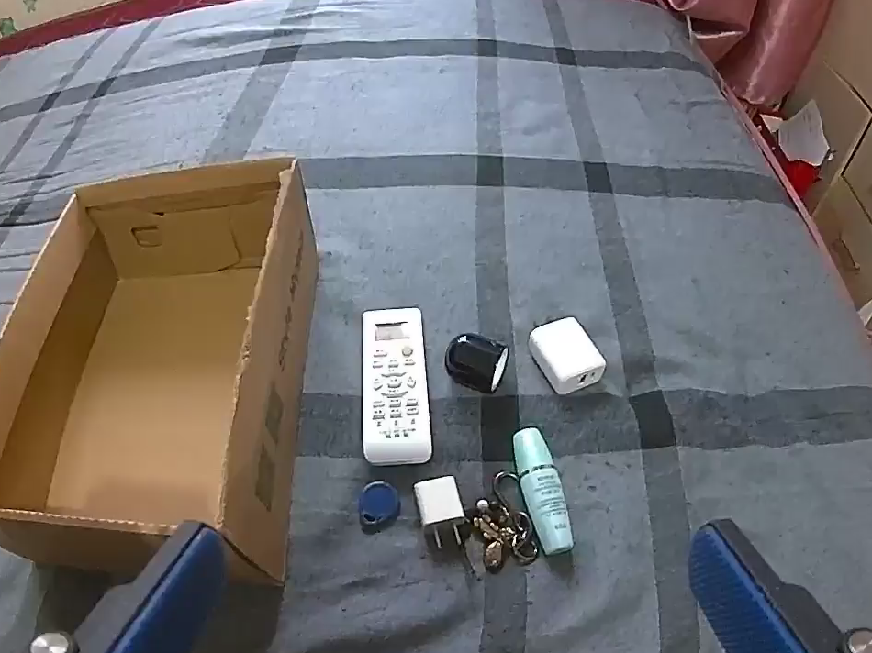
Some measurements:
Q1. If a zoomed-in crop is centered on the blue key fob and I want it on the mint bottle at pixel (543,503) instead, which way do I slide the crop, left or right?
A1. right

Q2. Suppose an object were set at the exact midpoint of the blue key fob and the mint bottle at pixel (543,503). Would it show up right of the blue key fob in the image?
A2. yes

